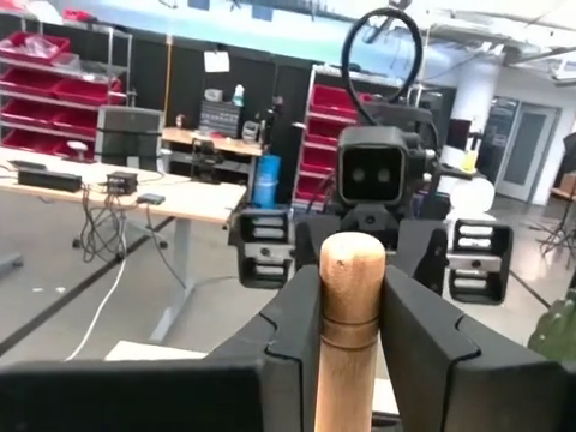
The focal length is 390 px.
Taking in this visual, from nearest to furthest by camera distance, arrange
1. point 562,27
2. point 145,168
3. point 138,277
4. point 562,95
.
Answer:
1. point 138,277
2. point 145,168
3. point 562,27
4. point 562,95

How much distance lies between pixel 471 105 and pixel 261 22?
2.847 m

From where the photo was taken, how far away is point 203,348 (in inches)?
86.64

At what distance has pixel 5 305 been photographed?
235.7 cm

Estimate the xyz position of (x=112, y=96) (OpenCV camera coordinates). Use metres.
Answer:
(-2.038, -1.391, 4.671)

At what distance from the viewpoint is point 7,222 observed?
3.439m

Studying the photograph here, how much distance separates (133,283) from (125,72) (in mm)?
3096

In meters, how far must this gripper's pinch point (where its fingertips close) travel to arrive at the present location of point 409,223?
0.144

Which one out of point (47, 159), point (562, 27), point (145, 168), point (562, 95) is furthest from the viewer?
point (562, 95)

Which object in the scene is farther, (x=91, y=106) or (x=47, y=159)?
(x=91, y=106)

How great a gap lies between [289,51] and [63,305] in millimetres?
3764

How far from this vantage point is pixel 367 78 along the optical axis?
15.046 feet

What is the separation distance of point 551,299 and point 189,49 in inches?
186.95

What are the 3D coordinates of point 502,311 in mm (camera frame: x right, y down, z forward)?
(1765, 787, 3060)

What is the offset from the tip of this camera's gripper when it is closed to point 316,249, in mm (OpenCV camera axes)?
(0, 0, 127)

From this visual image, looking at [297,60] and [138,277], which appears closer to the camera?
[138,277]

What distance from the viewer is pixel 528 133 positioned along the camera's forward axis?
4.864m

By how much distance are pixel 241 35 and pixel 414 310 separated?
5281mm

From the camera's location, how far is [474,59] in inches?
187.34

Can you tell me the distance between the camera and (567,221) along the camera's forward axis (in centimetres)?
482.8

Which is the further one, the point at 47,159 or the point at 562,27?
the point at 562,27

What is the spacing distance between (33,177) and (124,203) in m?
0.478

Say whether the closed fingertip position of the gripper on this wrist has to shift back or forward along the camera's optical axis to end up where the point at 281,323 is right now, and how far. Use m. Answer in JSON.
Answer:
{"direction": "back", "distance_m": 0.037}

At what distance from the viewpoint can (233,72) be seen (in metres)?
4.739

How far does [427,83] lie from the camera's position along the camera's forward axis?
4861 millimetres

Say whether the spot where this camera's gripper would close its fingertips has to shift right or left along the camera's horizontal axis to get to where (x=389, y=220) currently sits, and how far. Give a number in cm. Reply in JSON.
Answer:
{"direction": "right", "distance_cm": 5.1}

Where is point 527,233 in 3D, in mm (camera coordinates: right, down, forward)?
(3181, 231, 4918)
